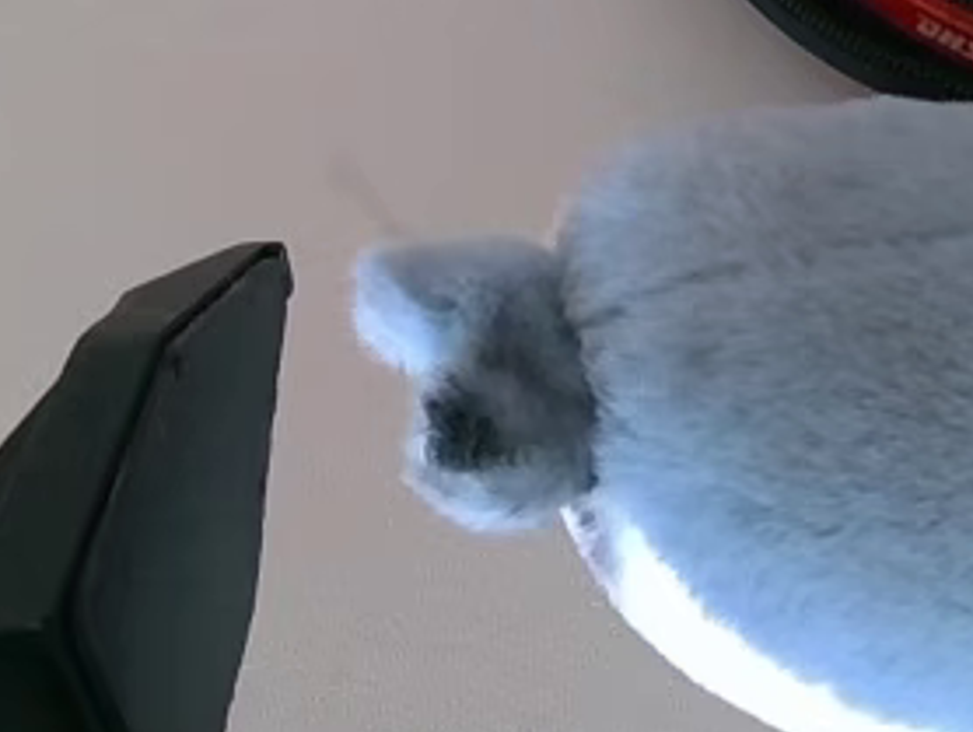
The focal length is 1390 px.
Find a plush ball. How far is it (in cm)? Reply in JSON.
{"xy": [785, 369], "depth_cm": 14.8}
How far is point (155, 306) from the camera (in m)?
0.102
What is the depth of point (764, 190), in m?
0.160
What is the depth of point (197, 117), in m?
0.238
